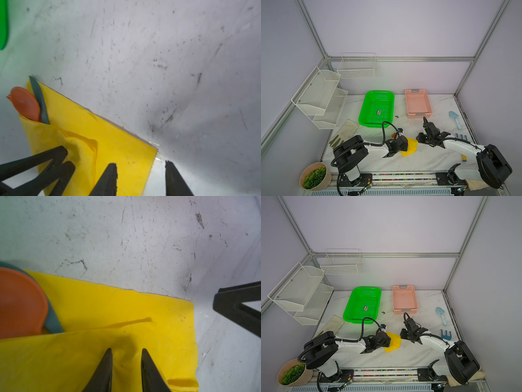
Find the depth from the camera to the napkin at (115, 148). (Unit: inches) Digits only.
5.6
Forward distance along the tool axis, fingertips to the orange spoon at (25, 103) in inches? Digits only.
3.6
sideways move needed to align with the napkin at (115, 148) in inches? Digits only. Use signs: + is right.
-0.9
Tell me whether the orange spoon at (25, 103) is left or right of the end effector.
left
